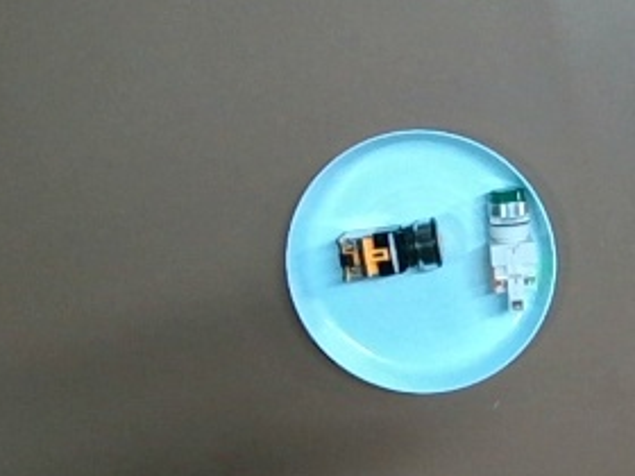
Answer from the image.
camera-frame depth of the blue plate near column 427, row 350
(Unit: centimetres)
61.9 cm.
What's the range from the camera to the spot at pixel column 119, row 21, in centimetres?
61.7 cm.
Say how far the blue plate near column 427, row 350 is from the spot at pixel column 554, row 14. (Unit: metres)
0.245 m.
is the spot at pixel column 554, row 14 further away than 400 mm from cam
Yes.
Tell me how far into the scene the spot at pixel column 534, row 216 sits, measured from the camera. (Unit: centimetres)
57.6 cm.
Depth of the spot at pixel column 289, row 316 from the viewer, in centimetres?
63.4 cm.
